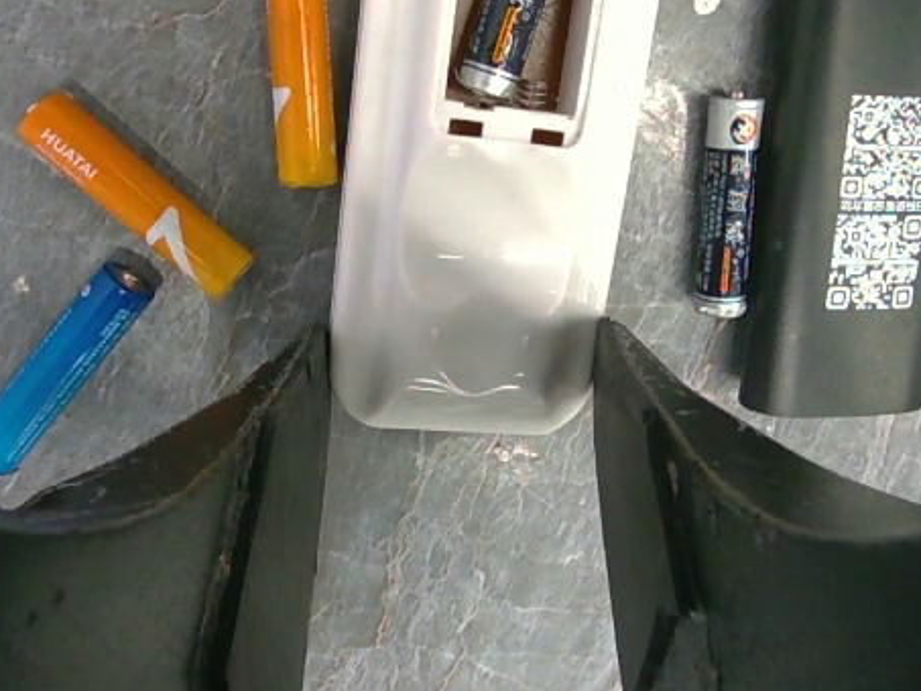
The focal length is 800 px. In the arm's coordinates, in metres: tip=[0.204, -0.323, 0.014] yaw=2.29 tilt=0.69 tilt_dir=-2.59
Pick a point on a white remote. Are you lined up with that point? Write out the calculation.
White remote: pixel (484, 263)
Going straight down, the gripper lands at: (463, 347)
Offset right in the picture ≈ 0.002 m
Offset up in the picture ≈ 0.018 m
Picture right, in the arm's axes = (cos(yaw), sin(yaw)) = (cos(2.29), sin(2.29)) = (-0.659, 0.752)
Picture up, in the arm's axes = (-sin(yaw), cos(yaw)) = (-0.752, -0.659)
Move = offset right · picture right + offset up · picture up = 0.002 · (-0.659, 0.752) + 0.018 · (-0.752, -0.659) = (-0.015, -0.010) m
Target = tip + move = (0.204, -0.323) + (-0.015, -0.010) = (0.189, -0.333) m
Length of the move = √((-0.015)² + (-0.010)²) = 0.018 m
Lined up (within 0.02 m)? 0.018 < 0.02, so yes
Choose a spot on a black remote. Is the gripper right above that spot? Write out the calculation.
Black remote: pixel (871, 161)
Going straight down, the gripper lands at: (463, 347)
Offset right in the picture ≈ 0.075 m
Offset up in the picture ≈ 0.034 m
Picture right, in the arm's axes = (cos(yaw), sin(yaw)) = (cos(2.29), sin(2.29)) = (-0.659, 0.752)
Picture up, in the arm's axes = (-sin(yaw), cos(yaw)) = (-0.752, -0.659)
Move = offset right · picture right + offset up · picture up = 0.075 · (-0.659, 0.752) + 0.034 · (-0.752, -0.659) = (-0.075, 0.034) m
Target = tip + move = (0.204, -0.323) + (-0.075, 0.034) = (0.129, -0.289) m
Length of the move = √((-0.075)² + 0.034²) = 0.082 m
Lined up (within 0.02 m)? 0.082 ≥ 0.02, so no
